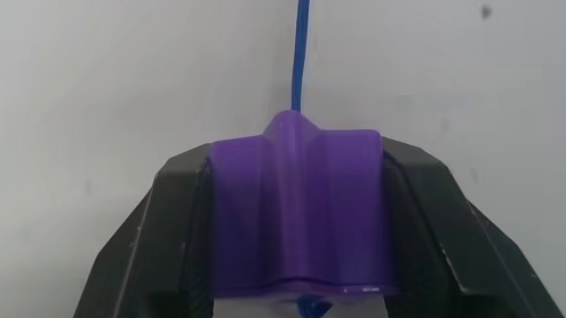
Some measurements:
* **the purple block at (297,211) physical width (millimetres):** 29
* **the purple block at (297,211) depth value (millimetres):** 73
